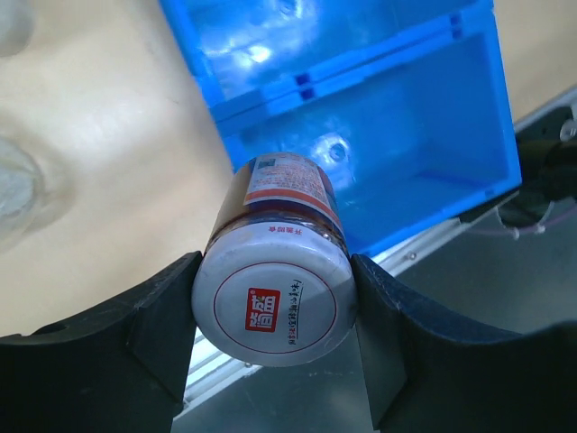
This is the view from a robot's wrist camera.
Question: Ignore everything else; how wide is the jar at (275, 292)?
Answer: It's about 5.4 cm across.

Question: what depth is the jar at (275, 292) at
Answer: 12.0 cm from the camera.

